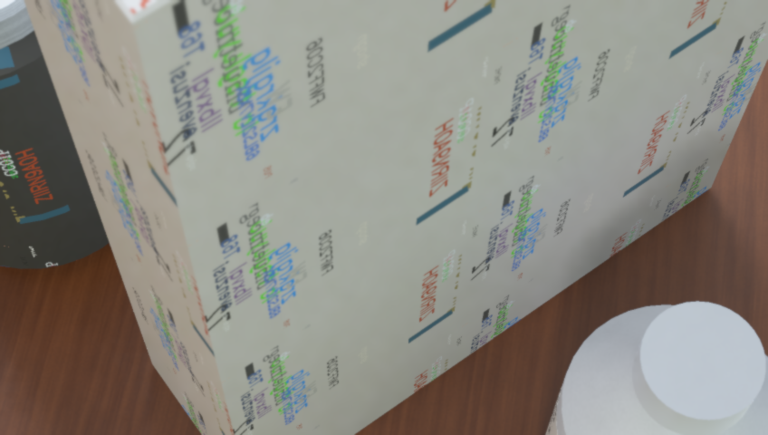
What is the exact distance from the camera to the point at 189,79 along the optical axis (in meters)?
0.26

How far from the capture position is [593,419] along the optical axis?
1.318ft

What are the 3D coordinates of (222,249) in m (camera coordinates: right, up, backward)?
(-0.033, -0.007, -0.325)

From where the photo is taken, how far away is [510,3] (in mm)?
319

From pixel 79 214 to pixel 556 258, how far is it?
5.83 inches

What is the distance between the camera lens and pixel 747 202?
1.753 feet

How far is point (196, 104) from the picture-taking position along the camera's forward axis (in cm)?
27.1

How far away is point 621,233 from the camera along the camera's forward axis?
1.672 feet

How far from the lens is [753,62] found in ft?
1.49

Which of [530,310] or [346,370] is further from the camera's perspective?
[530,310]

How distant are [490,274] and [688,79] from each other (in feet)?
0.26

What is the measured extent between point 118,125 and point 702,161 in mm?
251

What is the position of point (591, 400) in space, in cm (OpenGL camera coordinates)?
(5.3, -4.6, -40.3)

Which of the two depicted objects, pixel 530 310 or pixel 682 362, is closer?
pixel 682 362

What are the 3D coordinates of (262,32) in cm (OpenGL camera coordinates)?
(-2.0, 3.1, -26.6)

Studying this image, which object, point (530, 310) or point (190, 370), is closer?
point (190, 370)

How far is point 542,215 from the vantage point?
1.449ft

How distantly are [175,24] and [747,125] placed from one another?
33.9 cm

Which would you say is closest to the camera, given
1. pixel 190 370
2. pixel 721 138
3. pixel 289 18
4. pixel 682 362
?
pixel 289 18

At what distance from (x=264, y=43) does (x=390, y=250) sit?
126mm

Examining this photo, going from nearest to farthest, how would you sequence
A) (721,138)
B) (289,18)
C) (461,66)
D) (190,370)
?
(289,18) < (461,66) < (190,370) < (721,138)

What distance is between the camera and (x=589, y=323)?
0.52 meters

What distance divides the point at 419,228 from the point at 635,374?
0.208 feet
